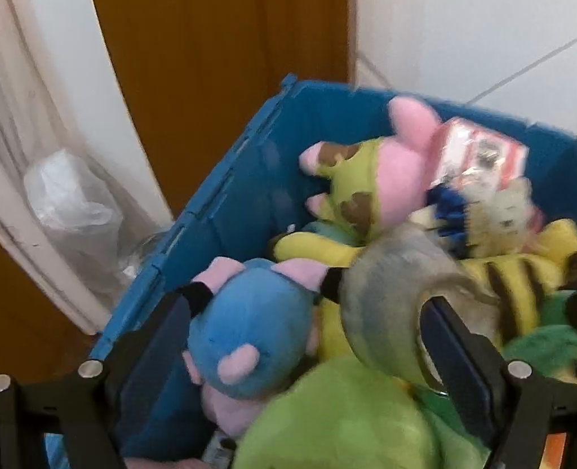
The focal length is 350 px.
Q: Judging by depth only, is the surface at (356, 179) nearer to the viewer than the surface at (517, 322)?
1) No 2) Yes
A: 1)
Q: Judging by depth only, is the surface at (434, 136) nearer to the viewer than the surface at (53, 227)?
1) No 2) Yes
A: 2)
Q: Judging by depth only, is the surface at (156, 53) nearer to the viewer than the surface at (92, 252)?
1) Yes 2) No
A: 1)
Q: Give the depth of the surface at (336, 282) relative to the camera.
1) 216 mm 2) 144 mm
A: 1)
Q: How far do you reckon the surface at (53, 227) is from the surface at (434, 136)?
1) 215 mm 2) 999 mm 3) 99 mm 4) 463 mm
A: 2)
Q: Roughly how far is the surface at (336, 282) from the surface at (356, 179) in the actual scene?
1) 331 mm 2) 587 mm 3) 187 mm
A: 3)
